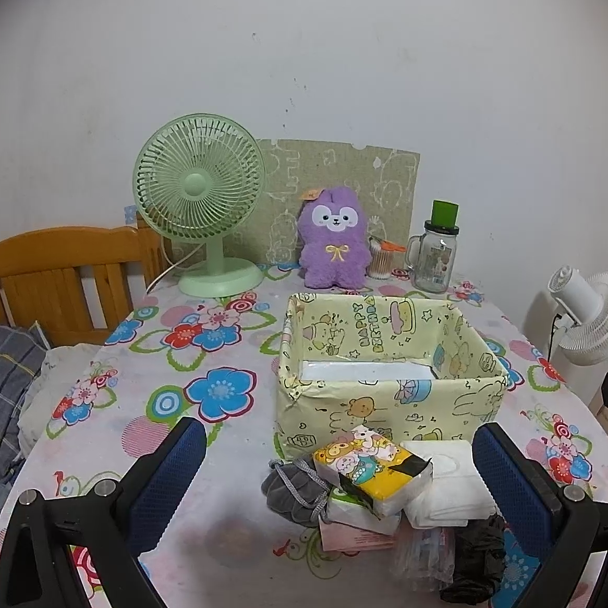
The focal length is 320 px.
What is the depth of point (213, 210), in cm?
44.0
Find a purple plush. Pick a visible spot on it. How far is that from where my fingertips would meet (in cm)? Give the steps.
Where the fingertips would meet: at (336, 412), depth ≈ 13.1 cm
Purple plush: at (333, 238), depth ≈ 58.7 cm
Ahead = object depth − fingertip depth = 58.7 − 13.1 = 45.6 cm
Right of the fingertips ≈ -0.7 cm
Down from the fingertips ≈ -20.4 cm
Distance = √(ahead² + right² + down²) = √(45.6² + (-0.7)² + (-20.4)²) = 50.0 cm
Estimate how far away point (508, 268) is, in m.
0.784
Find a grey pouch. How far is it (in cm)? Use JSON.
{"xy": [293, 488], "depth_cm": 21.3}
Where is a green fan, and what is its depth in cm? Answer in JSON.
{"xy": [202, 204], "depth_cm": 42.9}
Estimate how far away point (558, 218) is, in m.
0.715
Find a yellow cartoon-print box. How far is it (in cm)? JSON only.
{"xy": [389, 397], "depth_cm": 23.2}
